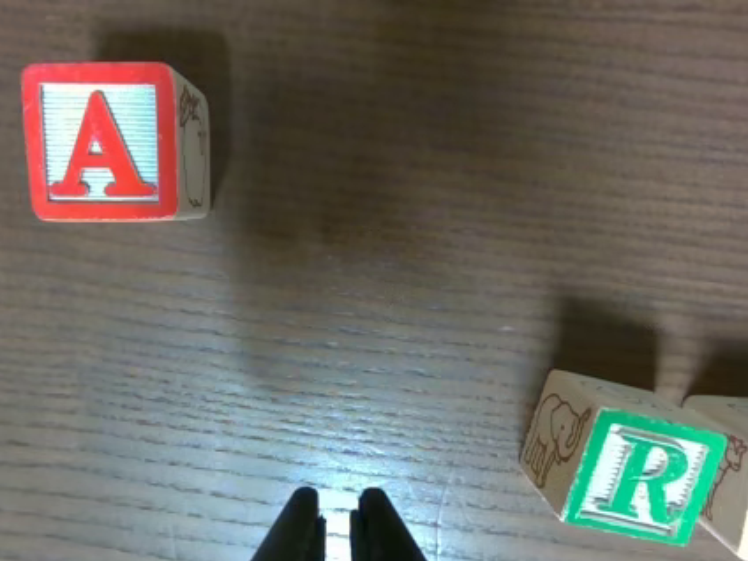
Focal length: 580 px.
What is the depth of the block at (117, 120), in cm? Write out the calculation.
Physical span ≈ 3.0 cm
Edges: (117, 64), (117, 221)
Apparent span = 221 − 64 = 157 px
Depth = focal length × physical span ÷ apparent span = 580 × 3.0 ÷ 157 = 11.1 cm
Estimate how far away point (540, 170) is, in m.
0.14
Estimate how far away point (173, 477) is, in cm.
15.7
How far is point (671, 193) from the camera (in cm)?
14.3
